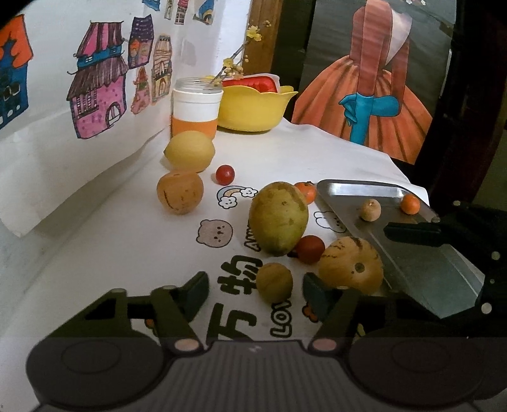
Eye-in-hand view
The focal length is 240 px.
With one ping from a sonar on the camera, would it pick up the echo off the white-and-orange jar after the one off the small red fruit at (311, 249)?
Yes
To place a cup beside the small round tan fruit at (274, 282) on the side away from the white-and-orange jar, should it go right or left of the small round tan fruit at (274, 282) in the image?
Right
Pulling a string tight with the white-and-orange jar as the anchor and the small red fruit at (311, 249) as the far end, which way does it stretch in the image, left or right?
Right
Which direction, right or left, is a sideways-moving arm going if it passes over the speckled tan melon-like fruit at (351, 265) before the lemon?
Left
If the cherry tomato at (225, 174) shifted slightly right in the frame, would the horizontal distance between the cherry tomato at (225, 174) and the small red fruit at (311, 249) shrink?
Yes
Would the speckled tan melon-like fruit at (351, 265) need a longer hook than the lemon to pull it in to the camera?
No
